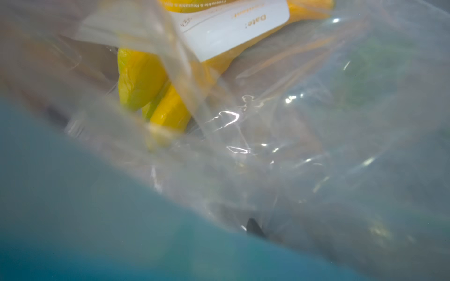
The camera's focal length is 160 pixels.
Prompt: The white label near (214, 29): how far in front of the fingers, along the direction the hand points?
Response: 7.4 cm from the fingertips.

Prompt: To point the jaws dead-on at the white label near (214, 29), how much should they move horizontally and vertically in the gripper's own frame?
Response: 0.5 cm left and 10.2 cm up should do it.

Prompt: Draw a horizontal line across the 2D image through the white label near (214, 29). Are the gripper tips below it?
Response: Yes.

